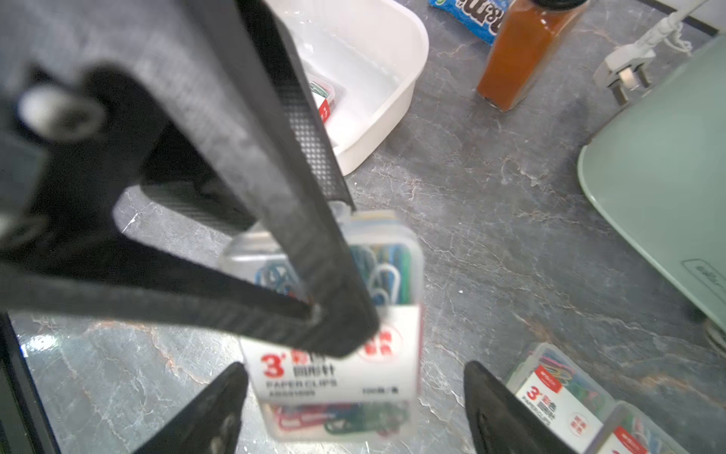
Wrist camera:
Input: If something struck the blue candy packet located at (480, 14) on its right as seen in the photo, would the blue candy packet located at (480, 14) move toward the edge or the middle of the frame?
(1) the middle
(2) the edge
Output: 1
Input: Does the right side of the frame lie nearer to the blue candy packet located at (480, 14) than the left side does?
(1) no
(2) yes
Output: 2
